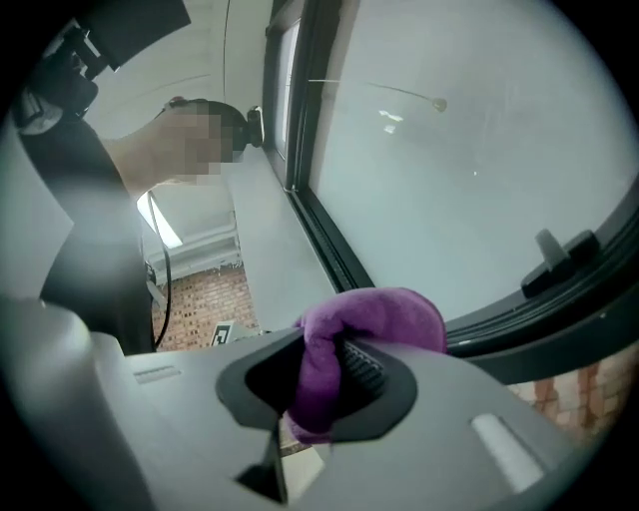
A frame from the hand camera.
> From this vantage point, how far off is the purple cloth at (378, 316)? Tell me briefly.
The purple cloth at (378, 316) sits 92 millimetres from the camera.
> Camera-wise, point (323, 369) or point (353, 199), which is closer? Tell me briefly.
Between point (323, 369) and point (353, 199), the one more in the foreground is point (323, 369).
> Estimate the true distance between the purple cloth at (378, 316) and point (271, 169). Tell me briefly.
Measured point to point, the purple cloth at (378, 316) and point (271, 169) are 1083 millimetres apart.
> Give me the depth of point (374, 251). Tell me briefly.
Point (374, 251) lies at roughly 426 millimetres from the camera.
